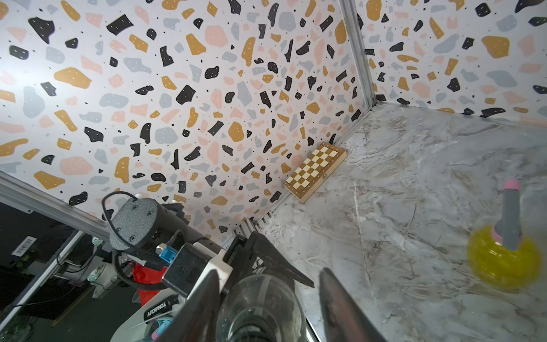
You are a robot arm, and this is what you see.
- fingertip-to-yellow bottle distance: 44.1cm
